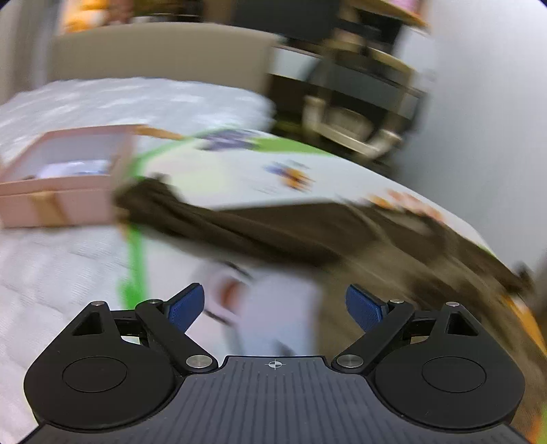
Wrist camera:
<question>What's the range from the camera to the surface at (345, 83)?</question>
<answer>1137 millimetres</answer>
<question>Work out how much farther the surface at (215, 50) lies from the camera than the surface at (285, 236) does.</question>
<answer>746 millimetres</answer>
<question>Work out how far the surface at (450, 234) is from the surface at (388, 106).</question>
<answer>918 millimetres</answer>
<question>Checking: how far is the surface at (450, 234) from my camera right now?</question>
<answer>384 millimetres</answer>
<question>Range to the surface at (328, 23)?</question>
<answer>1190 millimetres</answer>
